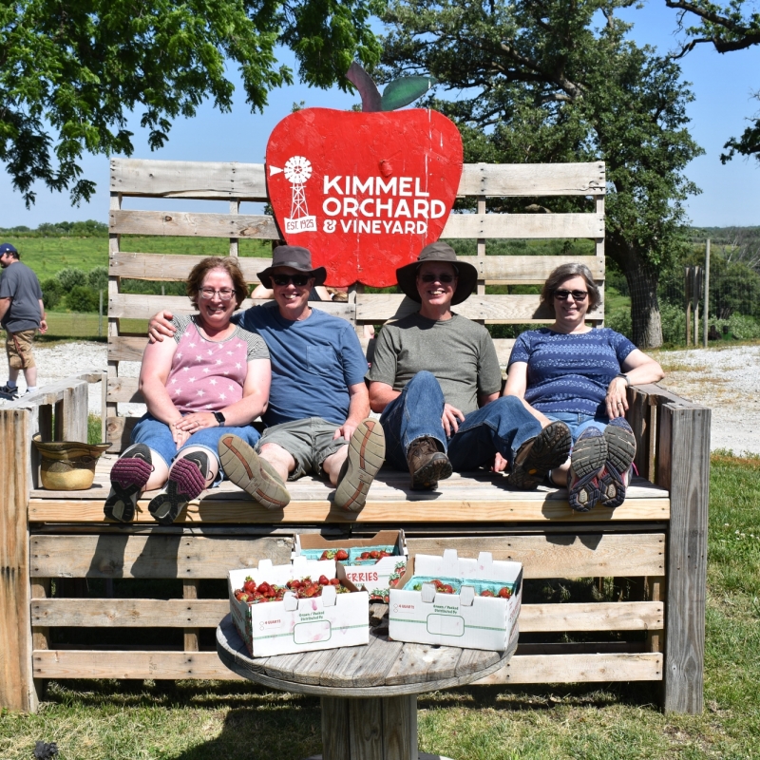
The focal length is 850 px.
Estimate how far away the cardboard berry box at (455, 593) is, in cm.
238.5
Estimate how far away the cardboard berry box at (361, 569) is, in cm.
288.3
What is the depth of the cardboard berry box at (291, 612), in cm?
236.1
